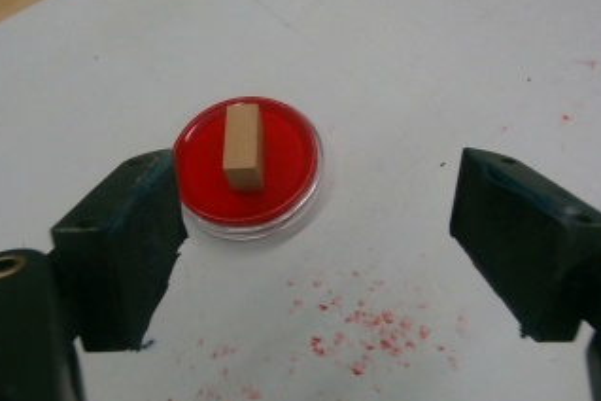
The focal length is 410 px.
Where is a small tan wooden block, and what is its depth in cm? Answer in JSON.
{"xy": [242, 159], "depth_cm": 18.0}
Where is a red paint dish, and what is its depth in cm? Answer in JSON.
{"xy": [237, 216], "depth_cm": 19.4}
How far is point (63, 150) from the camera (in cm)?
23.8
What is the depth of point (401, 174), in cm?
21.3
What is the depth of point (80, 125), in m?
0.245
